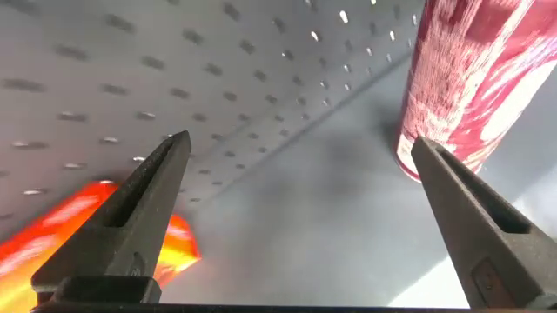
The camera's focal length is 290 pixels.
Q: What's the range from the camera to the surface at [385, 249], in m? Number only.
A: 0.211
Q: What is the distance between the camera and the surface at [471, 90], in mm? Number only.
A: 122
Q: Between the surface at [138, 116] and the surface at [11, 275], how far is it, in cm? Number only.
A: 10.9
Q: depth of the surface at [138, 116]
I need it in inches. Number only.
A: 6.4
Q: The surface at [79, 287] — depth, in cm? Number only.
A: 6.2
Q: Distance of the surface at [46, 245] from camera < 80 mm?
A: No.
